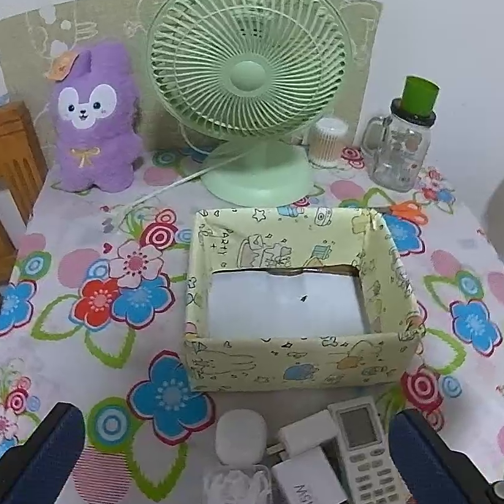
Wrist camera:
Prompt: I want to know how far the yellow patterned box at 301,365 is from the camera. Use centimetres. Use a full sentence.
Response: The yellow patterned box at 301,365 sits 30.5 cm from the camera.

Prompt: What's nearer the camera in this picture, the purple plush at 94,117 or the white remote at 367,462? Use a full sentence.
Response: For the purple plush at 94,117 versus the white remote at 367,462, closer to the camera is the white remote.

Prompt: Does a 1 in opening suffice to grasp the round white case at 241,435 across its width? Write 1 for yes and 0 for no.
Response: 0

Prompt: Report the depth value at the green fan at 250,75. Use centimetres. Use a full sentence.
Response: From the lens, the green fan at 250,75 is about 32.3 cm away.

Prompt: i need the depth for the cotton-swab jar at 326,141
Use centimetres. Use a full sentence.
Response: The cotton-swab jar at 326,141 lies at roughly 55.3 cm from the camera.

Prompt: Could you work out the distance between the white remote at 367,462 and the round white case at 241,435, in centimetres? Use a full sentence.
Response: The white remote at 367,462 and the round white case at 241,435 sit about 11.4 cm from each other.

